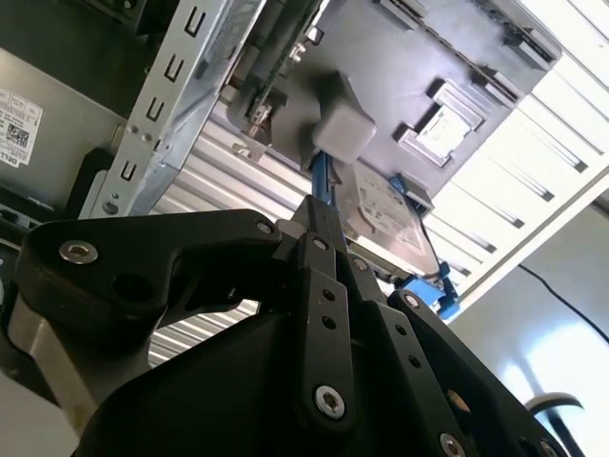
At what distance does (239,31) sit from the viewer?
238 mm

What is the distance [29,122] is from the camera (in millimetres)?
197

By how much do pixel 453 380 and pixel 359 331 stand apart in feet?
0.084

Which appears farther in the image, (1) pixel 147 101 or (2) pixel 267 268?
(1) pixel 147 101

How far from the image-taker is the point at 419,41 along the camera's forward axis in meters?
0.306

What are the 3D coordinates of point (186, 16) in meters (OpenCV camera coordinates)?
(-0.049, -0.089, 0.157)

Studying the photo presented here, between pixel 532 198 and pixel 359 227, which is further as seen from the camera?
pixel 532 198

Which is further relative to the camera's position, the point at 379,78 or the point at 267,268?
the point at 379,78

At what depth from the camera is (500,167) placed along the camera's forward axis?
373 millimetres

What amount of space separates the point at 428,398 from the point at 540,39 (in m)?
0.322

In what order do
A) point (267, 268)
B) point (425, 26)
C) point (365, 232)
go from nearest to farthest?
1. point (267, 268)
2. point (365, 232)
3. point (425, 26)

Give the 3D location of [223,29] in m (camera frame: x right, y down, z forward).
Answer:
(-0.040, -0.098, 0.185)

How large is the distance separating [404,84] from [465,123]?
0.065 metres

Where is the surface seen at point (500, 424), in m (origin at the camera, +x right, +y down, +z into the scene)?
(0.041, 0.041, 0.078)

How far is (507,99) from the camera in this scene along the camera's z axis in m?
0.308

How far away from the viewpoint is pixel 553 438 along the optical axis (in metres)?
0.080

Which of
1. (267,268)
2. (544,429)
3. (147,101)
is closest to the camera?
(544,429)

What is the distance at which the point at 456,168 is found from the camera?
0.365m

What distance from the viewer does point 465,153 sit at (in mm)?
357

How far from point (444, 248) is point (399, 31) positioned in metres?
0.235

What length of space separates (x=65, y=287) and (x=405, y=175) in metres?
0.342

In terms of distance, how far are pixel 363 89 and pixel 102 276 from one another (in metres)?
0.303

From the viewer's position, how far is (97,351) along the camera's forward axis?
2.63 inches
